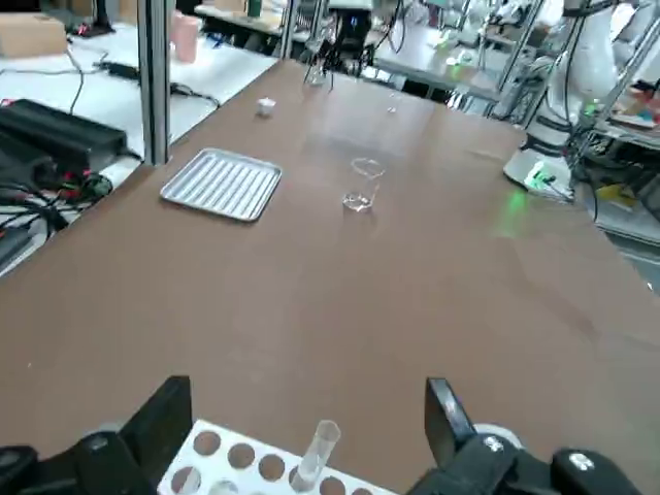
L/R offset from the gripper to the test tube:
right 3 mm
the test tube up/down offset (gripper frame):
down 104 mm
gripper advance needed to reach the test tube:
134 mm
